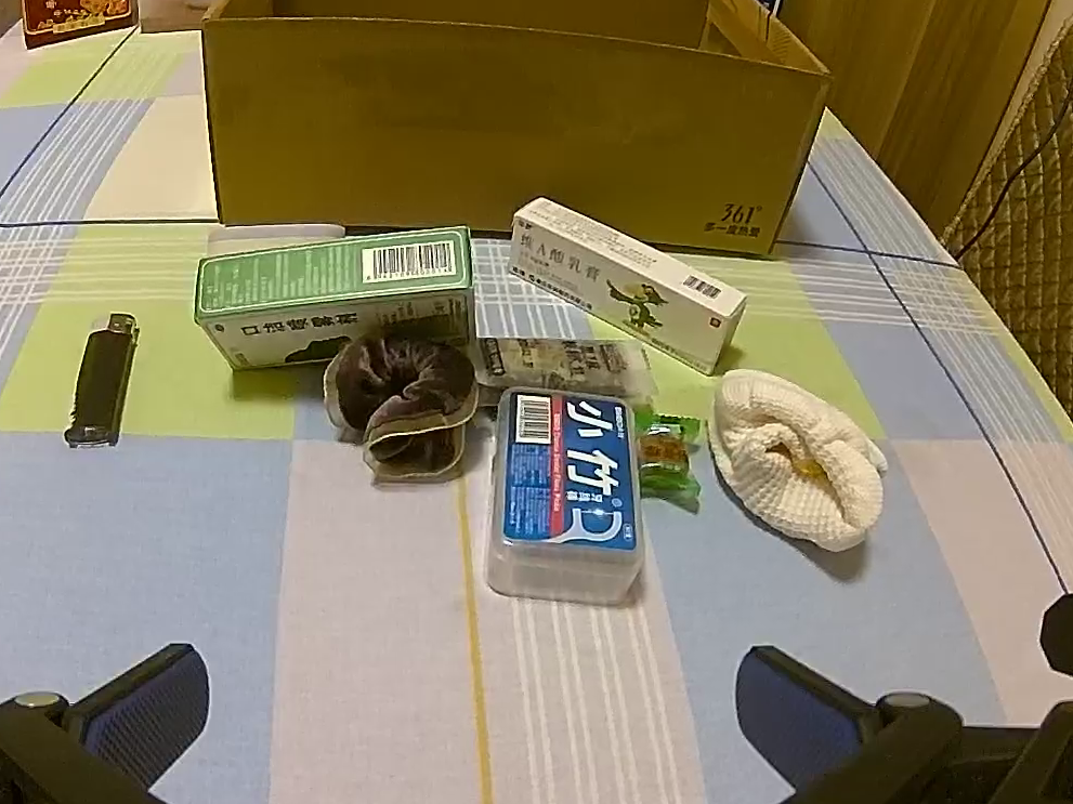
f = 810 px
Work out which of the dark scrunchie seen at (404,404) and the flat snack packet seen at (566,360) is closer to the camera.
dark scrunchie
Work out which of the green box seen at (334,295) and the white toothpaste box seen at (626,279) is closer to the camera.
green box
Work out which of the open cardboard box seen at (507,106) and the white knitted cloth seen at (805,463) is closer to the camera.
white knitted cloth
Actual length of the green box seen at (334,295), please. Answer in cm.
11.2
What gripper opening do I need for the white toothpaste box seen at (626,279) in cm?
4.6
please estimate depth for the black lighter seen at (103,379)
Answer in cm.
33.7
